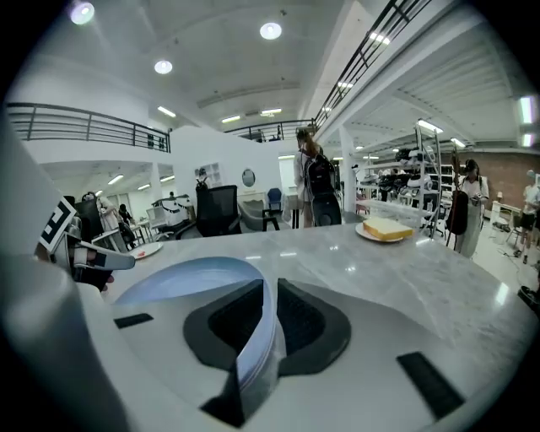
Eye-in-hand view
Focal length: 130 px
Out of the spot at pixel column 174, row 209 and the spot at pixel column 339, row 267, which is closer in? spot at pixel column 339, row 267
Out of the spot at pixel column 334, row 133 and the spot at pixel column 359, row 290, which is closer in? spot at pixel column 359, row 290
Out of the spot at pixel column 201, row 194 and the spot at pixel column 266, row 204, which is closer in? spot at pixel column 201, row 194
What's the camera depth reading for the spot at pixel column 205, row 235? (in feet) 4
